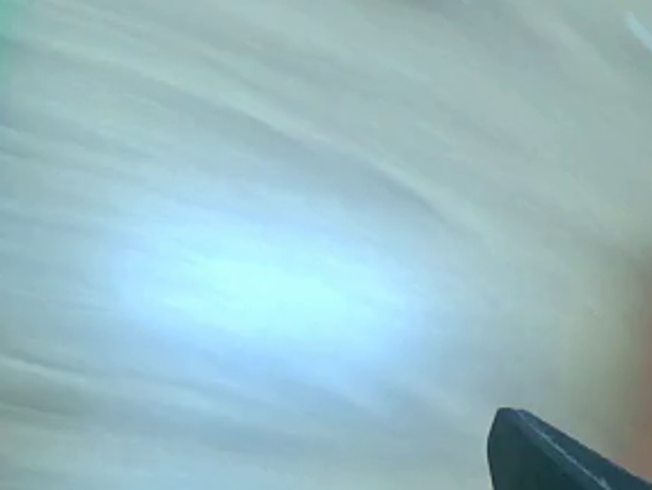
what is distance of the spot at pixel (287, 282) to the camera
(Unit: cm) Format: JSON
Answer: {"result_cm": 30.1}
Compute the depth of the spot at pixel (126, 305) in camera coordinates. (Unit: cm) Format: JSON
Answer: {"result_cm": 27.6}
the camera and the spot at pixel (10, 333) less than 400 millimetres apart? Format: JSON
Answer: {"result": true}
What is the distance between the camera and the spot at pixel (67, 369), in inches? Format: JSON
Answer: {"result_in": 10.5}
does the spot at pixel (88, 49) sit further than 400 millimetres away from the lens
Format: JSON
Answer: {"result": false}
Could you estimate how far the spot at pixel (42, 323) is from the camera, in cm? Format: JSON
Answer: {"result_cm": 26.4}
